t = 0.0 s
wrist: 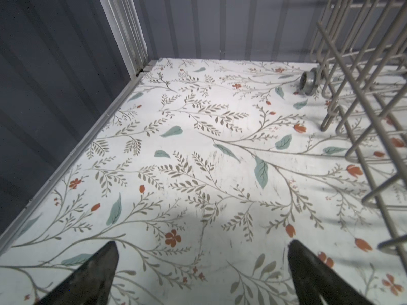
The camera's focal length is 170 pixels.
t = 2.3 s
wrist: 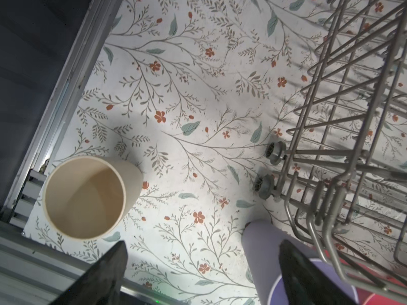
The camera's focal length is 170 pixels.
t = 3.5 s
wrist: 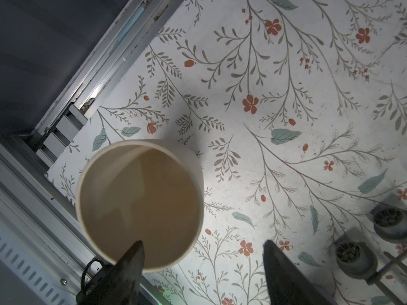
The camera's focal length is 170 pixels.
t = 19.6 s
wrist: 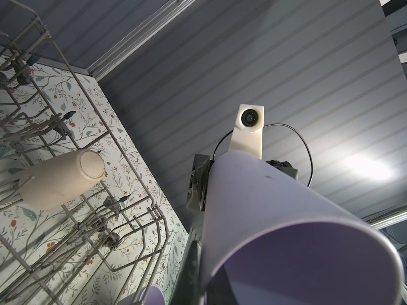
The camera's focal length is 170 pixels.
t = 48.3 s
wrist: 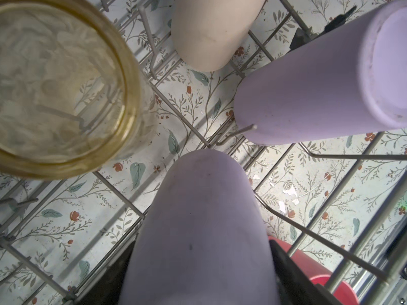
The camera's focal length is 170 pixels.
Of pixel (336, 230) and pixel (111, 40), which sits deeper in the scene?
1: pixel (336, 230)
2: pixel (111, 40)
1
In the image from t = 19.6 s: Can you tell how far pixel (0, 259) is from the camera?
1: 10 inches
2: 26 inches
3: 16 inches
1
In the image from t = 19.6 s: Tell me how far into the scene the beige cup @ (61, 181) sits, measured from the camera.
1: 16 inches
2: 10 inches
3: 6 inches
2
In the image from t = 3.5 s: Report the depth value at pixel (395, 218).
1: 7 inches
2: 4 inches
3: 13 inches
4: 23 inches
1
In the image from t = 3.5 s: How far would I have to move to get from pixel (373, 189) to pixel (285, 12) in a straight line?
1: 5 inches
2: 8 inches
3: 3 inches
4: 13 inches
2
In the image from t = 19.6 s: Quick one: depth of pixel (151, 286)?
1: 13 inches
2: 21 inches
1
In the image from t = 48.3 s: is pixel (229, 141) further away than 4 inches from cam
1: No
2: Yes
2
